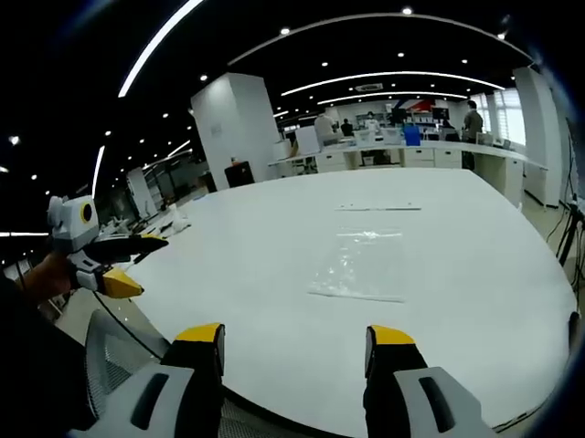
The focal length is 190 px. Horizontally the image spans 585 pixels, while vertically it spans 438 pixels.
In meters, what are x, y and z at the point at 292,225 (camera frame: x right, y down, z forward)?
(-0.001, -0.019, 0.606)

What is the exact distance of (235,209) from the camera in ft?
3.058

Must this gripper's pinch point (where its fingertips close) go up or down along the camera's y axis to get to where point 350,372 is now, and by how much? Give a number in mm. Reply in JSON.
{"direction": "down", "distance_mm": 122}

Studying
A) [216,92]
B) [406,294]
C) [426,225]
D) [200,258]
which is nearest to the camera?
[406,294]

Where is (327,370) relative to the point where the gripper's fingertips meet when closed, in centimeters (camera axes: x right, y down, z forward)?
(3.3, 12.4, 7.3)

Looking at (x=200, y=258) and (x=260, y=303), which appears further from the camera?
(x=200, y=258)

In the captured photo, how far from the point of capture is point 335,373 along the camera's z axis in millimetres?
192

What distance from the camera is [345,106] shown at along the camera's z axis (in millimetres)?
4771

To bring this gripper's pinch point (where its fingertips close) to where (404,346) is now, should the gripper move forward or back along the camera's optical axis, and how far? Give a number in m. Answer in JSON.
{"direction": "back", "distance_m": 0.056}

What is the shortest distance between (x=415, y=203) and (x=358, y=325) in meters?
0.489

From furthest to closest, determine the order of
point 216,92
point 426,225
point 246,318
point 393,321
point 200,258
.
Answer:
point 216,92 > point 200,258 > point 426,225 > point 246,318 > point 393,321

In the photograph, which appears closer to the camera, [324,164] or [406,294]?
[406,294]

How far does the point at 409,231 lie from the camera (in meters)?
0.426

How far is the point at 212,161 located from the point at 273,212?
2601mm

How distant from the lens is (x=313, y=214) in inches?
25.51

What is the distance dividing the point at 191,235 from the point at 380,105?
6061 millimetres

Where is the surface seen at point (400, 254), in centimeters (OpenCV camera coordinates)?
(22.8, 4.7, 36.3)

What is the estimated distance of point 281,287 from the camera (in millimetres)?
368

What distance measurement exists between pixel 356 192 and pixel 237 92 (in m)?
2.393

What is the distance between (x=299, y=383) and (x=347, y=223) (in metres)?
0.440

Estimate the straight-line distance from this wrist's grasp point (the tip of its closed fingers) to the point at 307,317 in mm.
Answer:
183

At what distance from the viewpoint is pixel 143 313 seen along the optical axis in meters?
0.352

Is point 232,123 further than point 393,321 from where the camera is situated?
Yes

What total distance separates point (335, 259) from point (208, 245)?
1.461ft

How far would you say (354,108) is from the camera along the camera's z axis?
185.66 inches

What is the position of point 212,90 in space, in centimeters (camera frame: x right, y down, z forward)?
(-119.6, -209.5, 209.4)

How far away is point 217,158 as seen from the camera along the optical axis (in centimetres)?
271.2
